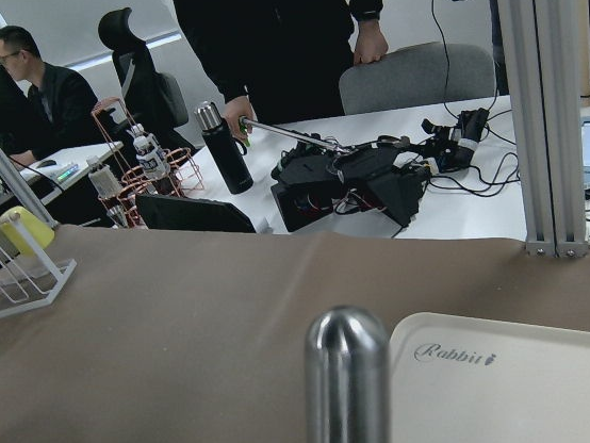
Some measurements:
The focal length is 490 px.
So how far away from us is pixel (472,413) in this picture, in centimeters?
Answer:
48cm from the camera.
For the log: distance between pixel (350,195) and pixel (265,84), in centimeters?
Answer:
Approximately 62cm.
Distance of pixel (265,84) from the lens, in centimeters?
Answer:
Maybe 148cm.
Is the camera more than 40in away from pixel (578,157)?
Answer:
No
